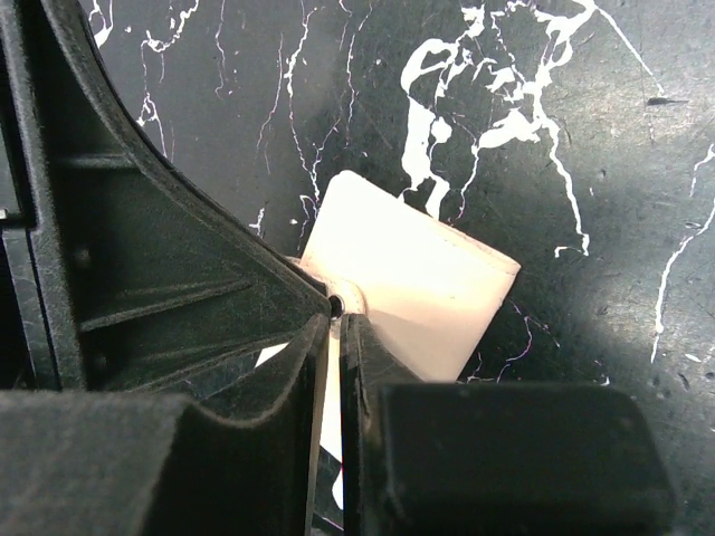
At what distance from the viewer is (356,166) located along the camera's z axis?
17.3 centimetres

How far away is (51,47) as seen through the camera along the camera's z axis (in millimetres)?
87

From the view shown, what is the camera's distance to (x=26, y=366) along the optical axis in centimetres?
10.3

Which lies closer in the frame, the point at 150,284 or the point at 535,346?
the point at 150,284

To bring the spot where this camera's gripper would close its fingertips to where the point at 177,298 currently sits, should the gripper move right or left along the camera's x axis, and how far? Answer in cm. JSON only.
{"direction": "left", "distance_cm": 4.2}

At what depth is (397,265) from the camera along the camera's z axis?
0.150m

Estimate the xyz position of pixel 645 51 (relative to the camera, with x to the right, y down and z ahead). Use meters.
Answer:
(0.082, -0.063, 0.125)

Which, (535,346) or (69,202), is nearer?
(69,202)

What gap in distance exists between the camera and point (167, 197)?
0.113m

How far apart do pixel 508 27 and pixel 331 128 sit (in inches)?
2.85

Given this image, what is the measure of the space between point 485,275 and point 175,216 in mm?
98

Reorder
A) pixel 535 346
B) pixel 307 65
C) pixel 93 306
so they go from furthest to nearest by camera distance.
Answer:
1. pixel 307 65
2. pixel 535 346
3. pixel 93 306

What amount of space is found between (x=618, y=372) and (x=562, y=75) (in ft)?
0.316

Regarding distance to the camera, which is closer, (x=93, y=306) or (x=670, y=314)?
(x=93, y=306)

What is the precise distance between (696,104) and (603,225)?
40 mm

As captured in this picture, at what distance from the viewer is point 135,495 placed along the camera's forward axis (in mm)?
29

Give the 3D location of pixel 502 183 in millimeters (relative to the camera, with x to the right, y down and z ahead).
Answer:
(49, -30, 149)

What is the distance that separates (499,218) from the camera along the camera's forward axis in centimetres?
15.1

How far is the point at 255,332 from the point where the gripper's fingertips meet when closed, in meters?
0.026

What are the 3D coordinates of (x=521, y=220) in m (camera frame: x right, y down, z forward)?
(0.055, -0.017, 0.148)

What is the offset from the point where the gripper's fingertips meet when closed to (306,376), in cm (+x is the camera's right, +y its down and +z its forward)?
(-0.4, 0.8, -4.7)

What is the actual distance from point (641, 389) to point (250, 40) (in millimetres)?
199

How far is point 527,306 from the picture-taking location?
0.497 ft

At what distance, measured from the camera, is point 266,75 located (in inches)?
7.31

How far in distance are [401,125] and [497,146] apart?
3.6 centimetres

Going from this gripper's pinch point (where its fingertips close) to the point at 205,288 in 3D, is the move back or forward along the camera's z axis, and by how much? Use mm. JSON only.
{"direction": "back", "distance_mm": 22}

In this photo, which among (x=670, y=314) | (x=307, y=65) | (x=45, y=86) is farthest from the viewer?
(x=307, y=65)
